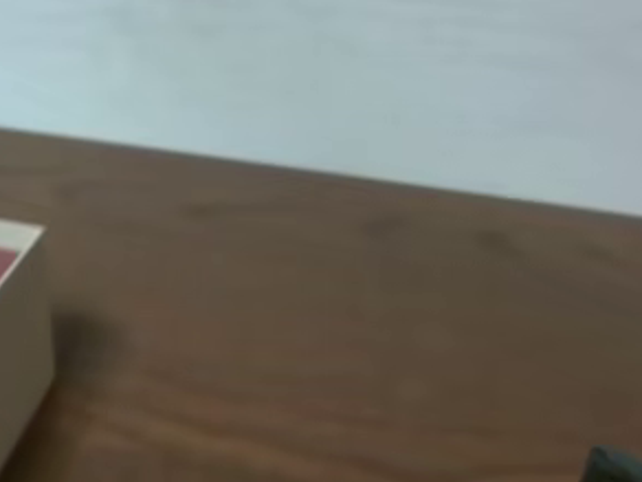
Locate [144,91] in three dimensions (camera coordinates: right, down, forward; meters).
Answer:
(-0.156, -0.131, 0.611)

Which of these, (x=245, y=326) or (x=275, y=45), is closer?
(x=245, y=326)

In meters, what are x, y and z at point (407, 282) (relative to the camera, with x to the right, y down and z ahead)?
(0.056, 0.028, 0.493)

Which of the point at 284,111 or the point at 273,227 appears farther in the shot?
the point at 284,111

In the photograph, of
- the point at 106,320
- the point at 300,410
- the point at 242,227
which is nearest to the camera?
the point at 300,410

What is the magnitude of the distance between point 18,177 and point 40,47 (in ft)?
0.411

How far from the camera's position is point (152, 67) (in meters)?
0.599

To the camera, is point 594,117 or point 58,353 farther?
point 594,117

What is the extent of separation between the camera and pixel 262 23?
573 millimetres

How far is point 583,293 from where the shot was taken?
51.0 cm

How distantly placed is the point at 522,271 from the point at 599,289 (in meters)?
0.050

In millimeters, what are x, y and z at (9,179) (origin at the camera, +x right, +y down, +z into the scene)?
(-253, -50, 552)

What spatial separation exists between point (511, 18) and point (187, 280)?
31.3 cm

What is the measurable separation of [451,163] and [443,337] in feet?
0.706

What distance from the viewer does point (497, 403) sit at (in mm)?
400

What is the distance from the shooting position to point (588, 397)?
0.415 m

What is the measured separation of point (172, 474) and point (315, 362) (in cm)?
11.3

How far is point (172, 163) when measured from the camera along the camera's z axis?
614 millimetres

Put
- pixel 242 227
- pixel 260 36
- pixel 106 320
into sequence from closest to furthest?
pixel 106 320
pixel 242 227
pixel 260 36

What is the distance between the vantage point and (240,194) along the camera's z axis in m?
0.579

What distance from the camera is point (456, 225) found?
577 millimetres

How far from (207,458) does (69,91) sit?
40.7cm

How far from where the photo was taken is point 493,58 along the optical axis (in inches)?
22.56
